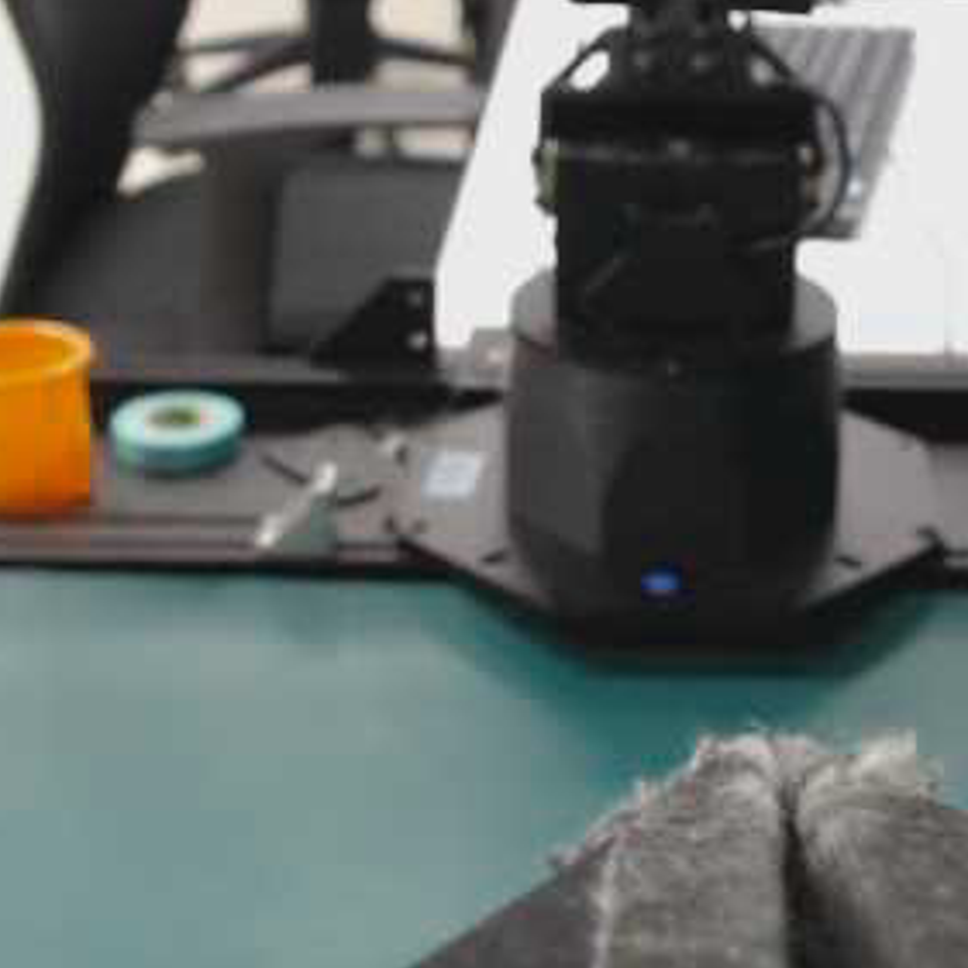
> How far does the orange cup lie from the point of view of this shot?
0.868 meters
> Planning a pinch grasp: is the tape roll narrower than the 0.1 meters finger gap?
Yes
